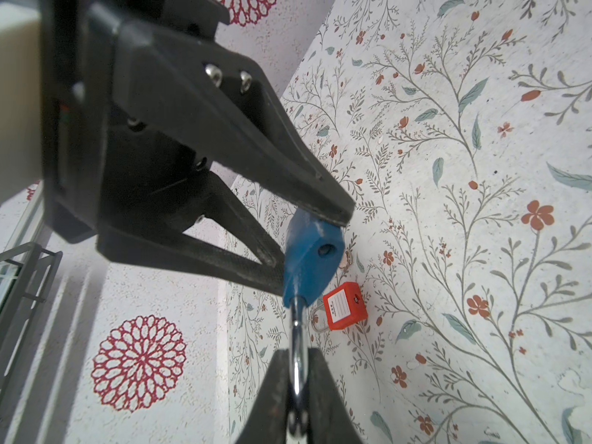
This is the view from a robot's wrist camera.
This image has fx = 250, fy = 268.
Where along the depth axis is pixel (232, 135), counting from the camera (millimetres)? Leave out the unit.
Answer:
71
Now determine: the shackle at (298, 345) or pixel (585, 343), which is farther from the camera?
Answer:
pixel (585, 343)
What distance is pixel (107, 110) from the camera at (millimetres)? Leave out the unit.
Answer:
70
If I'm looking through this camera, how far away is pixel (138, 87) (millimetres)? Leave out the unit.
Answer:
65
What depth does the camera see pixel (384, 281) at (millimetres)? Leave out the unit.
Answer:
264
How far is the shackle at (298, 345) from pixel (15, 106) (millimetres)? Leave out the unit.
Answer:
106
